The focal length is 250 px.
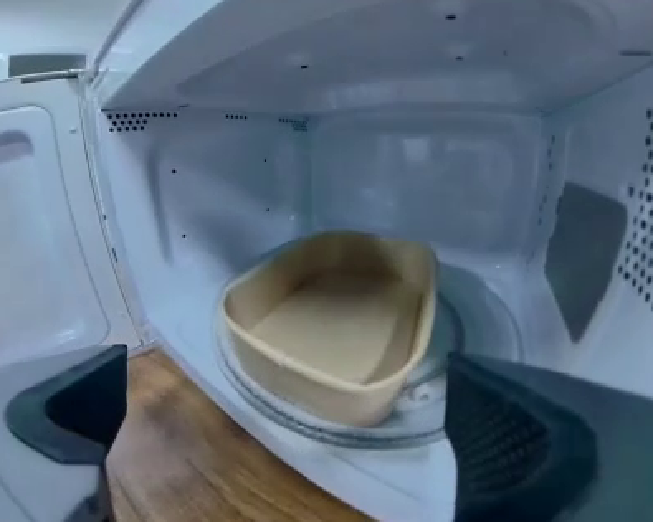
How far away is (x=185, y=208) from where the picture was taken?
23.1 cm

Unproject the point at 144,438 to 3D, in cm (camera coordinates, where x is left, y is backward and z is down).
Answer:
(13.1, -14.1, 14.3)

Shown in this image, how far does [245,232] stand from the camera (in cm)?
31.5

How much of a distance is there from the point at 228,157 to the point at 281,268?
156mm

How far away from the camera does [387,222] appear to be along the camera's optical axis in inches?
14.41

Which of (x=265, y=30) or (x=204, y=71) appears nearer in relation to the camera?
(x=265, y=30)

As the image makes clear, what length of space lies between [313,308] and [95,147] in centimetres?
22.1

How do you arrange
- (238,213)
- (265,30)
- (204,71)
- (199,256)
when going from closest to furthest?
1. (265,30)
2. (204,71)
3. (199,256)
4. (238,213)

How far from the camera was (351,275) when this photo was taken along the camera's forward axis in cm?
25.5

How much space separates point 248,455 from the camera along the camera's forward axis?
0.494ft

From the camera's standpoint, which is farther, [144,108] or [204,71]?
[144,108]

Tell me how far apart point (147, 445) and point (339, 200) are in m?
0.38

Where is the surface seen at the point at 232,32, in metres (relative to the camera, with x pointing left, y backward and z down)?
(0.031, -0.066, -0.084)

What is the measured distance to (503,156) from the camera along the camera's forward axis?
24.8cm

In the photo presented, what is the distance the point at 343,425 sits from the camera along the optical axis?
12.1 centimetres

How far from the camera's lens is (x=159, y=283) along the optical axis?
0.683 feet

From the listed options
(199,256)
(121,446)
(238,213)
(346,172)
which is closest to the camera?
(121,446)

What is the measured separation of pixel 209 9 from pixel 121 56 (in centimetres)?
7.9

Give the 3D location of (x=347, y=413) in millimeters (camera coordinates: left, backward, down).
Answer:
(-12, -112, 72)

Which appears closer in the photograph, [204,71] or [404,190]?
[204,71]

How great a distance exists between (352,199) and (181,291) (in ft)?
0.91

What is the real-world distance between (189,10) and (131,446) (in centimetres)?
26.3

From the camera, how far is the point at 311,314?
20.7cm
